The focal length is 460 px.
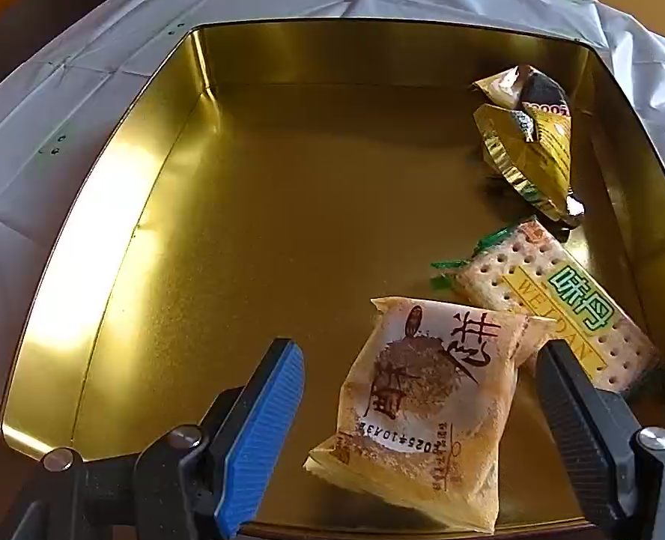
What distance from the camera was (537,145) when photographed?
7.82 inches

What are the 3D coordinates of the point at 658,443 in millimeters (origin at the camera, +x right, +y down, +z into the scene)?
(56, 33, 63)

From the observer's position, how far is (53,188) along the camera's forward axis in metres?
0.273

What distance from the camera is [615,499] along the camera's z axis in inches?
2.28

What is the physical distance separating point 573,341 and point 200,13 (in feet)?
1.394

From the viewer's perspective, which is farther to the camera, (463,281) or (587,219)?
(587,219)

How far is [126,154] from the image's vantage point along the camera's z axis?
228 mm

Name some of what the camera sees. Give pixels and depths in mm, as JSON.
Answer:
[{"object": "gold snack packet", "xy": [531, 142], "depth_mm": 200}, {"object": "cracker packet", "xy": [557, 299], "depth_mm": 174}, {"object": "gold tin box", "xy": [249, 180], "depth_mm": 256}, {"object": "pale yellow cake packet", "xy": [430, 397], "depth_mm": 154}]

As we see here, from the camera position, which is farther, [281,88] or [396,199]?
[281,88]

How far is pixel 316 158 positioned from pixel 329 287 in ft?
0.281

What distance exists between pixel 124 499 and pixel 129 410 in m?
0.134

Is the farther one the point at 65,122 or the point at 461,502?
the point at 65,122

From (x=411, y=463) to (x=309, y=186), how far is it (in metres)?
0.157

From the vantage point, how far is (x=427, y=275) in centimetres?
21.4

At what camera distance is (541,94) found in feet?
0.760

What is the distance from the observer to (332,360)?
196 mm

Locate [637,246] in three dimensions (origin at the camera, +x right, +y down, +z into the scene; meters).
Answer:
(0.155, -0.009, 0.199)

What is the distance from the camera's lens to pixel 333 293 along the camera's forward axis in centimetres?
21.3
